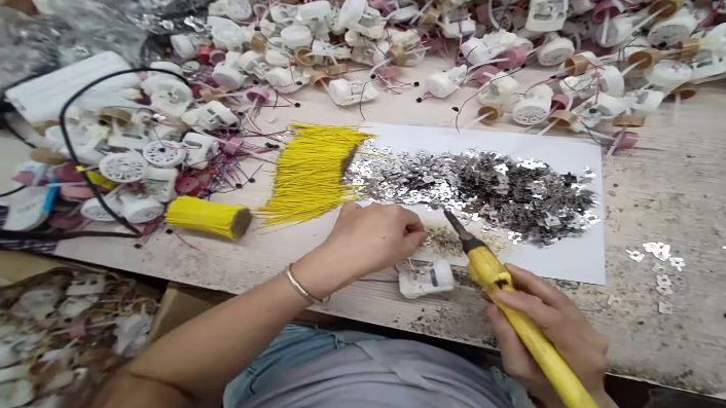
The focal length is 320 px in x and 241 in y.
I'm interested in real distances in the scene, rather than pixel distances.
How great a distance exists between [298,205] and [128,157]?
0.186 meters

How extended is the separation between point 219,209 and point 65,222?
0.737 ft

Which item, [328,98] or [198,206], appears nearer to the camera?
[198,206]

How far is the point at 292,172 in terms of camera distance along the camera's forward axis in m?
0.380

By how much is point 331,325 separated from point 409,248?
0.218 metres

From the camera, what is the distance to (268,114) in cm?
42.6

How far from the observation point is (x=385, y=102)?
407mm

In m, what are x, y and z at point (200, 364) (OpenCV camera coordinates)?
(-0.118, 0.154, 0.244)

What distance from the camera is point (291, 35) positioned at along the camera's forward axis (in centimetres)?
39.6

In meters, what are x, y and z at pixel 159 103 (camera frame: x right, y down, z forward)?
(-0.231, -0.152, 0.363)

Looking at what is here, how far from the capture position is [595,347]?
20.9 cm

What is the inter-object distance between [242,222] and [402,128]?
0.789 ft

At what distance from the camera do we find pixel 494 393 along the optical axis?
1.025 feet

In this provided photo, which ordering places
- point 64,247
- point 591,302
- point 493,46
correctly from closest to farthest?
1. point 591,302
2. point 493,46
3. point 64,247

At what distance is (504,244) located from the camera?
338 mm

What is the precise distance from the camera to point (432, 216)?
1.164 feet

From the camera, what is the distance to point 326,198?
1.229 feet

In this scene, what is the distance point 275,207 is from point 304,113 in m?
0.170

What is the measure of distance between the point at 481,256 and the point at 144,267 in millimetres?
377

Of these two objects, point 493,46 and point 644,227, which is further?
point 493,46

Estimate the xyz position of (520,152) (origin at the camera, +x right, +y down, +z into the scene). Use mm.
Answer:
(183, -80, 362)

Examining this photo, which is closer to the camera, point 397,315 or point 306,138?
point 397,315

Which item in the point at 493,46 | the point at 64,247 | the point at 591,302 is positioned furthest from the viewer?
the point at 64,247
